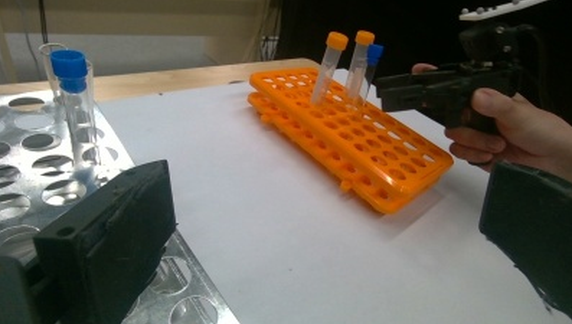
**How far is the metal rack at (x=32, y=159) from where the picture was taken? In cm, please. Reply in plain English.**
The range from the camera to the metal rack at (x=32, y=159) is 17.3 centimetres.

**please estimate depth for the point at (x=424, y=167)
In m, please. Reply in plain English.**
Relative to the camera, the point at (x=424, y=167) sits at a depth of 0.318 metres.

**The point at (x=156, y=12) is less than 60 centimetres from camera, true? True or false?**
False.

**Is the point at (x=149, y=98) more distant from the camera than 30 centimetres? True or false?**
True.

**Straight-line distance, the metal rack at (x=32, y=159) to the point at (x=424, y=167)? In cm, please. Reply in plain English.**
The metal rack at (x=32, y=159) and the point at (x=424, y=167) are 31.7 centimetres apart.

